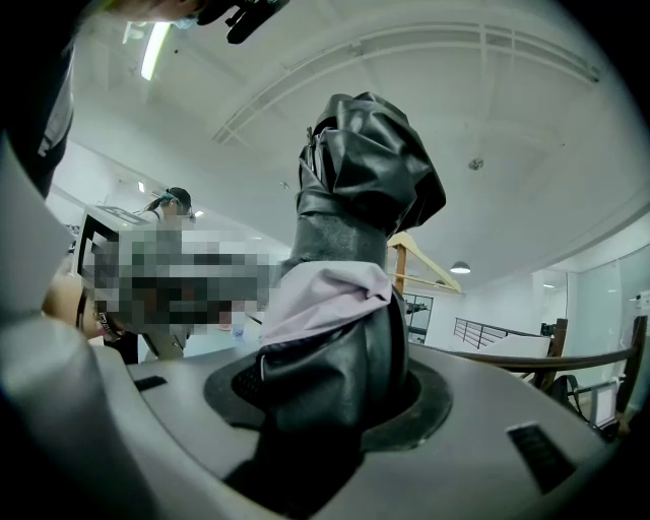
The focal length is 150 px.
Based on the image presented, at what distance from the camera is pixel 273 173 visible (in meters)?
3.236

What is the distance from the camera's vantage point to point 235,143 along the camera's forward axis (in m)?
2.360

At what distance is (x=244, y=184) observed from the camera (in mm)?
3079

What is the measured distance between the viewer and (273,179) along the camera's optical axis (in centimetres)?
333.1

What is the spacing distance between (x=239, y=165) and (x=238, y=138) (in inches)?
23.09

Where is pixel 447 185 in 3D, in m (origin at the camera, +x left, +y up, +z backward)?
(-2.354, 1.487, -2.393)

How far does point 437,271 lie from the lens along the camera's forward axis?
435 millimetres

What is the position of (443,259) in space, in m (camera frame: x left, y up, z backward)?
(-4.861, 0.055, -5.577)

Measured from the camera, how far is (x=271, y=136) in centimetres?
224.5

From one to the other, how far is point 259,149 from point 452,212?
4561 millimetres

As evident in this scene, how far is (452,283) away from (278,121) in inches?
119.68

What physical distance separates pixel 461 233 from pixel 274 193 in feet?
17.503

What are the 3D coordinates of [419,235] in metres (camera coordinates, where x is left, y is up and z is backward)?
(-2.932, 0.817, -4.425)

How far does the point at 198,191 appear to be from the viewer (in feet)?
8.541

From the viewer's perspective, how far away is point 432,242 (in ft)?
15.327

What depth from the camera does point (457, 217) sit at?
3.126 metres
